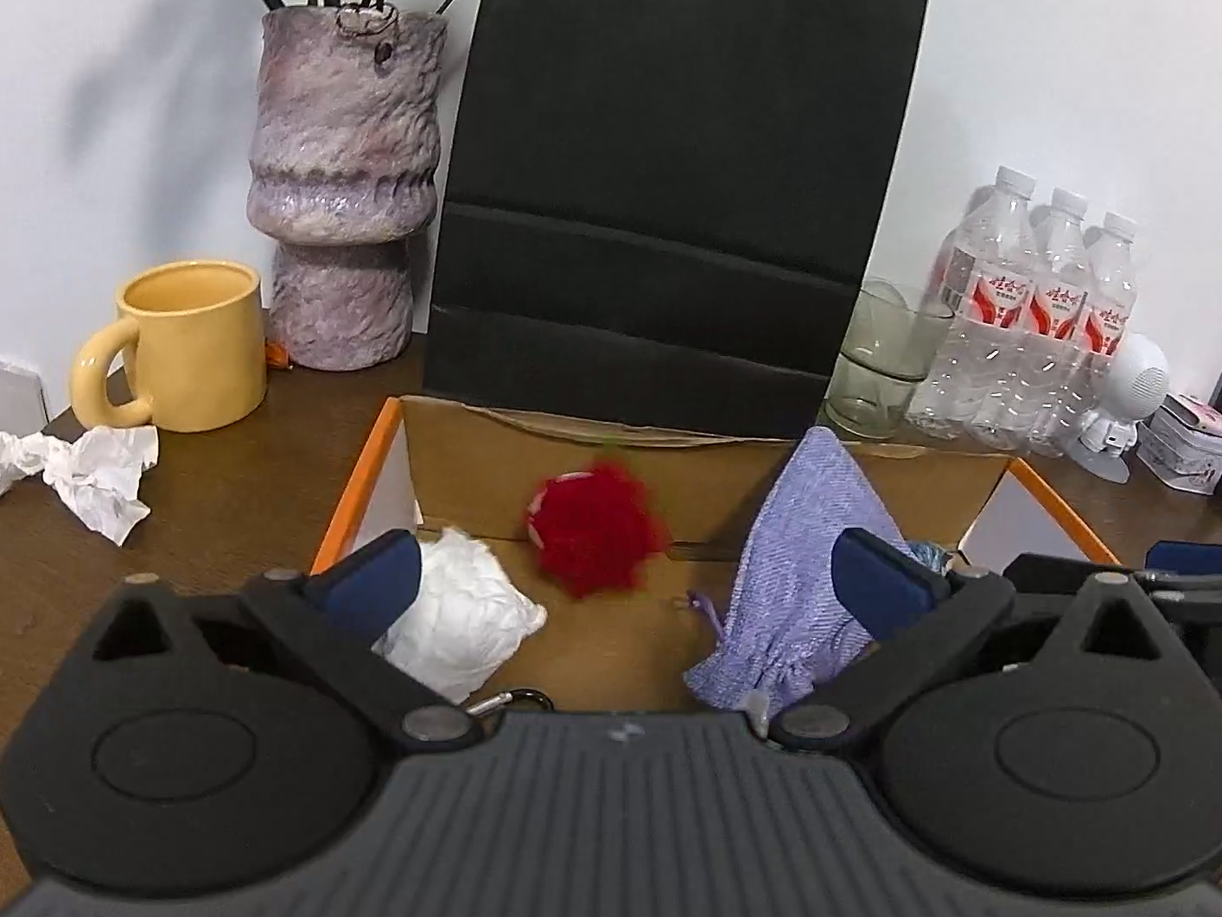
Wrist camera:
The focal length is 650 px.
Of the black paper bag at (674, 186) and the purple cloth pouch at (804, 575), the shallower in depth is the purple cloth pouch.
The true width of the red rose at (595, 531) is 5.4 cm.
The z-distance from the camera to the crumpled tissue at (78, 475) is 23.7 cm.
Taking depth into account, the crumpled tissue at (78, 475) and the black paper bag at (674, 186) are 36.5 cm apart.
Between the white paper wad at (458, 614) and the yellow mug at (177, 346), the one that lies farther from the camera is the yellow mug.
